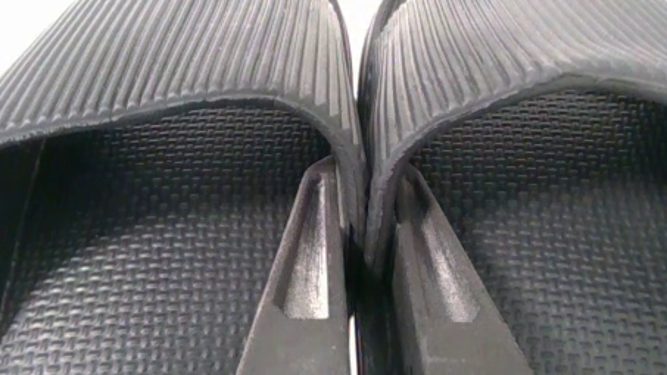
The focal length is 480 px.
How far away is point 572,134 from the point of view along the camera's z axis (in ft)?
0.404

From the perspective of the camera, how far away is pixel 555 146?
124 millimetres

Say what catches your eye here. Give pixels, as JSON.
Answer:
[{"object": "ribbed black slippers", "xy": [153, 96]}]

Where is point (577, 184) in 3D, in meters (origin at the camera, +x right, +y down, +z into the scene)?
(0.062, -0.001, 0.121)

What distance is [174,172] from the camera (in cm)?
11.7

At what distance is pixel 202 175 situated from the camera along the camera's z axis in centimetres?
11.9

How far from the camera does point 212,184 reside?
4.70 inches

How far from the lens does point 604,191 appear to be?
0.120m

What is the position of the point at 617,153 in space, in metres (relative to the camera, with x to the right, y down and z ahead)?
(0.073, -0.009, 0.123)

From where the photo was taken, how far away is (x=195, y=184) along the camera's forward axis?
11.8 centimetres

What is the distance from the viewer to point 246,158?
12.0 centimetres
